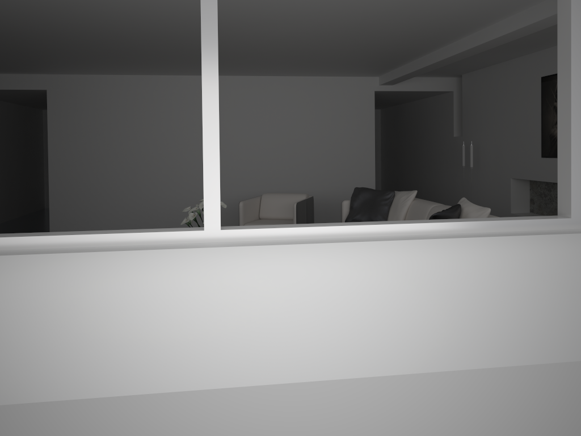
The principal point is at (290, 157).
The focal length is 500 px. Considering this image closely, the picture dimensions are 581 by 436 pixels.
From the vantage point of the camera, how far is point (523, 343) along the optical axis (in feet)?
9.87

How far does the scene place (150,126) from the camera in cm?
790

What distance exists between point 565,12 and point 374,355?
2.18m

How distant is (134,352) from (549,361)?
244cm

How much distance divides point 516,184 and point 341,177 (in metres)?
2.68

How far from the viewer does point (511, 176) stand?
689 centimetres

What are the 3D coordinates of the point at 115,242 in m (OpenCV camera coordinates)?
(-0.83, 0.40, 2.37)

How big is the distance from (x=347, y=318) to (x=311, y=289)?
0.27 meters

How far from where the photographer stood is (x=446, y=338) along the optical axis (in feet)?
9.65

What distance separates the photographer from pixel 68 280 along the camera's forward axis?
265 centimetres

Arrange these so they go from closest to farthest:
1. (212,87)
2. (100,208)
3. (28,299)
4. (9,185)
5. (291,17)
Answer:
(212,87)
(28,299)
(291,17)
(100,208)
(9,185)

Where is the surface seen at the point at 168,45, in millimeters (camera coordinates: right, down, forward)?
(-1373, -1273, 5635)

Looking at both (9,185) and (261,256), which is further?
(9,185)

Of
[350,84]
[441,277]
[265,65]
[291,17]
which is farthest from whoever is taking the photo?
[350,84]

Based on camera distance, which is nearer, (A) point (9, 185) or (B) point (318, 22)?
(B) point (318, 22)

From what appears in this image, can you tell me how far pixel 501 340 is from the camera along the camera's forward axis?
9.81ft

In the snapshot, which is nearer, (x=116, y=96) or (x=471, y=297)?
(x=471, y=297)

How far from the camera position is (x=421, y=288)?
115 inches

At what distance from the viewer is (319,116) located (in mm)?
8263

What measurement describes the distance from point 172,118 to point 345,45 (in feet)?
11.2

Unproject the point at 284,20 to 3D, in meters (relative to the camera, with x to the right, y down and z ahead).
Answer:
(-0.05, -1.27, 4.59)

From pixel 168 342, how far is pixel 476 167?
6299 millimetres

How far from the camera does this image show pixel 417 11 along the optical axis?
171 inches
